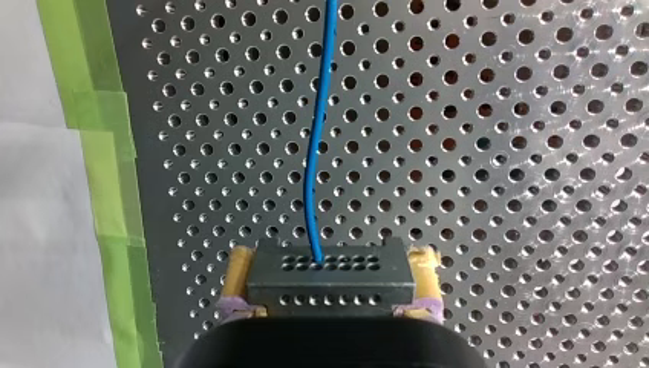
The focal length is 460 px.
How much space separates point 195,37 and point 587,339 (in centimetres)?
32.5

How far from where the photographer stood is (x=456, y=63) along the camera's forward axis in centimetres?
27.0

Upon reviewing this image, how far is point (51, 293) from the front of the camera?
0.390 meters

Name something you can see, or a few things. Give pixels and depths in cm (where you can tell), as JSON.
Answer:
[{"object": "table", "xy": [496, 154], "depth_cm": 28.2}, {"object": "green tape", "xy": [98, 154], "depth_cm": 33.1}, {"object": "dark connector", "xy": [329, 293]}, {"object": "blue cable", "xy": [311, 154]}]

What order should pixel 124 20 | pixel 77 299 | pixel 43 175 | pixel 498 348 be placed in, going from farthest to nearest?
1. pixel 77 299
2. pixel 43 175
3. pixel 498 348
4. pixel 124 20

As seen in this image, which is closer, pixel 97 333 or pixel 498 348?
pixel 498 348

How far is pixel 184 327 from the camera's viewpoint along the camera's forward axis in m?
0.368

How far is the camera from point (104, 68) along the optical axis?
30.9cm

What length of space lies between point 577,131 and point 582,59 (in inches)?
1.60

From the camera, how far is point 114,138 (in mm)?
325

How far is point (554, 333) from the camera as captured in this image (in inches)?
12.44

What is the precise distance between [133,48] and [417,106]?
0.611 ft

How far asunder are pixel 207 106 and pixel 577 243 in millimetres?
253

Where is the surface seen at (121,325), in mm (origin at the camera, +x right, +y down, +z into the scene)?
(-168, 105, 379)

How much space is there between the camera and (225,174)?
318mm

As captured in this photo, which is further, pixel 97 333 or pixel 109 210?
pixel 97 333

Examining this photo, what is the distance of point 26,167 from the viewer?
0.350m

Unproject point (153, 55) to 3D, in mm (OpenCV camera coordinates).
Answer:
(-112, -91, 300)
